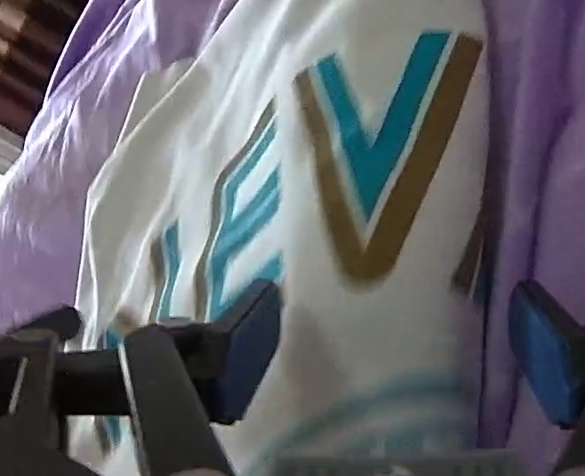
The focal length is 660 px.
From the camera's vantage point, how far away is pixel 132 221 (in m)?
0.314

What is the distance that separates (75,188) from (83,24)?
225mm

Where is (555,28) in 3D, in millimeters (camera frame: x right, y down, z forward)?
(79, -63, 184)

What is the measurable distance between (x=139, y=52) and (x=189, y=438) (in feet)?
1.320

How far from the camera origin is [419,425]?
0.480 ft

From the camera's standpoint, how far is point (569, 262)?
0.162 meters

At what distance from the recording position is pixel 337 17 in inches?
8.12

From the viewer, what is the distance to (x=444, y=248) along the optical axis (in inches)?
6.35

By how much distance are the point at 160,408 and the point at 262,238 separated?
0.392 feet

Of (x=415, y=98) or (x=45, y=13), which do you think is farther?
(x=45, y=13)

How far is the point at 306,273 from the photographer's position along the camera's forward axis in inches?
6.93

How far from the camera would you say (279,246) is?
18.8cm

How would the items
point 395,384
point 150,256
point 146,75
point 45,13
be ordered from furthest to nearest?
point 45,13, point 146,75, point 150,256, point 395,384

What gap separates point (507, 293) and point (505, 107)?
2.33 inches

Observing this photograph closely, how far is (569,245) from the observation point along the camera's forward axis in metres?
0.164

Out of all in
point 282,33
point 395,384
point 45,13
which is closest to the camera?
point 395,384

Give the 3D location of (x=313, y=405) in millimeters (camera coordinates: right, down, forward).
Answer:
(4, 41, 161)

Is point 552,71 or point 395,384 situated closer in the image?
point 395,384

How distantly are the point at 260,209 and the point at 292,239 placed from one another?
24 mm

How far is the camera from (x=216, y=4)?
1.315 feet

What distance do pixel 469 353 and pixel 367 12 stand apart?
0.109 m

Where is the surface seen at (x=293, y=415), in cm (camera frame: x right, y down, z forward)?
(-0.1, 4.5, 16.4)

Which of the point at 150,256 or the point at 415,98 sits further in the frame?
the point at 150,256
